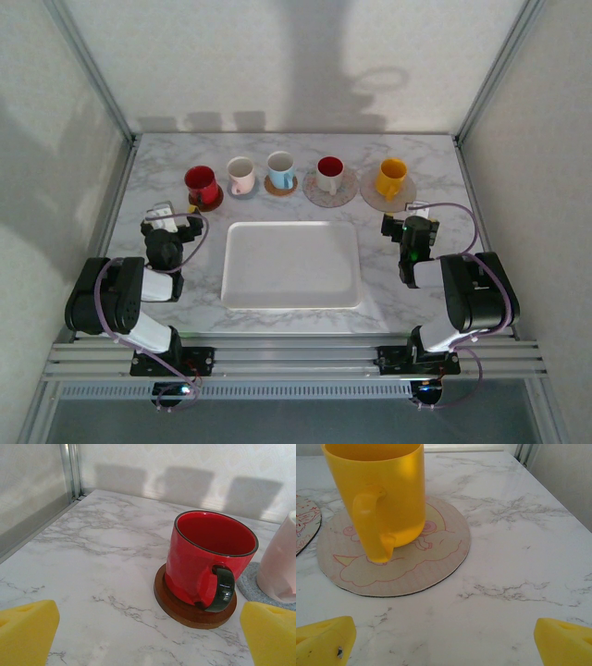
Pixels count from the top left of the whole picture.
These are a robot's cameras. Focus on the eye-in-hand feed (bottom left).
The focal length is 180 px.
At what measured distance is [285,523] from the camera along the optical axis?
209 mm

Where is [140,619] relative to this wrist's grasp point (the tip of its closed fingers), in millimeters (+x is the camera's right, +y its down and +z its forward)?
(-9, 44, 111)

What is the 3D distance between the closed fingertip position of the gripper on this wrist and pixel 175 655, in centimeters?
11.4

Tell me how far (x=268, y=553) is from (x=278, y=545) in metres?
0.020

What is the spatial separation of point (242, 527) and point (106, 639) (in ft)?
0.634

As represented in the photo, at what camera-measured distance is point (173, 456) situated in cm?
40.8

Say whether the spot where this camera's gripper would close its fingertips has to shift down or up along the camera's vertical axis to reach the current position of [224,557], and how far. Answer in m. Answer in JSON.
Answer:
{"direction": "up", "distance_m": 0.026}

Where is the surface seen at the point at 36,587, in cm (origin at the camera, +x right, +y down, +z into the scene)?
(-13.9, 4.1, 22.4)

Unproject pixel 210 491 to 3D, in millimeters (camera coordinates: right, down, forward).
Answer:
(154, -152, 439)

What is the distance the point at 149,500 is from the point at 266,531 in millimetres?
283

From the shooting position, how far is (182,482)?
17.30 inches

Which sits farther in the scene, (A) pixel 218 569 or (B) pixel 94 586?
(B) pixel 94 586

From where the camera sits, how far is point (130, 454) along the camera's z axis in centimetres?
42.5

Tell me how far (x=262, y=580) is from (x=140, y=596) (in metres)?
0.169

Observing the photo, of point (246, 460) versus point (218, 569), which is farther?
point (246, 460)

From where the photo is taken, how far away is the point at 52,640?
0.092 meters

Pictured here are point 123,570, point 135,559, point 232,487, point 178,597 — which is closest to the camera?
point 178,597

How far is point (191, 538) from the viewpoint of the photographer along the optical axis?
0.236 meters

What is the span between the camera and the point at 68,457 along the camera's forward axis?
43.2 centimetres

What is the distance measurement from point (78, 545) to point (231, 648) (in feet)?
0.835

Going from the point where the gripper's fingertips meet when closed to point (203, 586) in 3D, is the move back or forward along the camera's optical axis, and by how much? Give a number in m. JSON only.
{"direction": "forward", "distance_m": 0.091}

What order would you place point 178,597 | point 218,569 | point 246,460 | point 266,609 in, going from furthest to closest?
point 246,460 > point 178,597 > point 218,569 > point 266,609

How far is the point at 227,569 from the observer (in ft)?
0.515

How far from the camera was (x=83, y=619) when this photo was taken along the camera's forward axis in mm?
198

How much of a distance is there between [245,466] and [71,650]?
45.9 cm

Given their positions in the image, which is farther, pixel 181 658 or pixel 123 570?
pixel 123 570

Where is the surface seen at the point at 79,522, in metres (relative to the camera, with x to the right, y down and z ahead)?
(-0.131, -0.063, 0.351)
